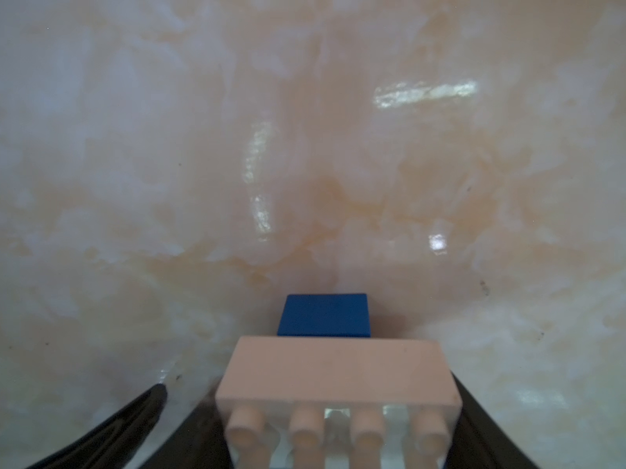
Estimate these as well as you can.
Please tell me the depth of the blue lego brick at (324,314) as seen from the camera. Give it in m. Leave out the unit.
0.095

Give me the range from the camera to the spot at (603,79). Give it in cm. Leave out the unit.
6.7

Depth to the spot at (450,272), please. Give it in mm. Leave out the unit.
96

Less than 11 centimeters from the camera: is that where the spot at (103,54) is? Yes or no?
yes

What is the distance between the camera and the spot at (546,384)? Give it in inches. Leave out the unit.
4.5

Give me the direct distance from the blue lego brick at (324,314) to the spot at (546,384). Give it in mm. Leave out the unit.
112

